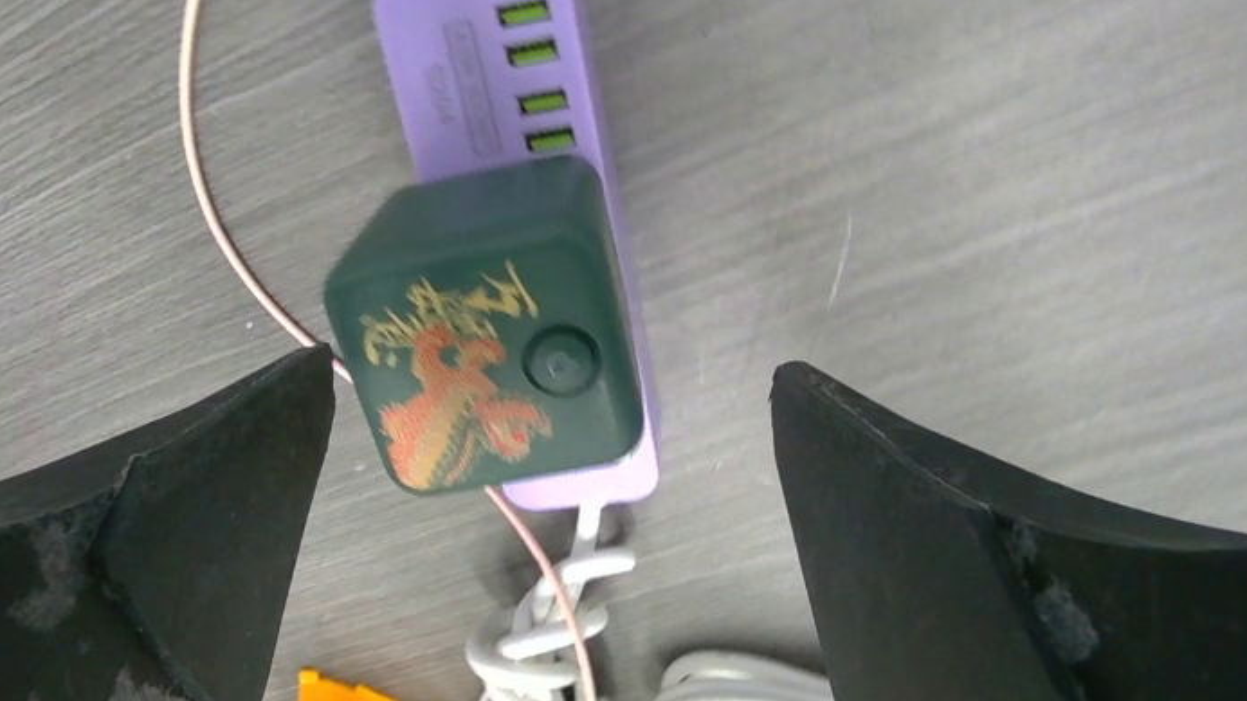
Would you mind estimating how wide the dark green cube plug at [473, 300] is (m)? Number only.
0.056
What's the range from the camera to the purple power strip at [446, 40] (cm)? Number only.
18.9
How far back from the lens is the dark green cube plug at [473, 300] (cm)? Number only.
14.9
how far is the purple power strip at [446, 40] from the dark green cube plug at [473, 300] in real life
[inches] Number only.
2.9
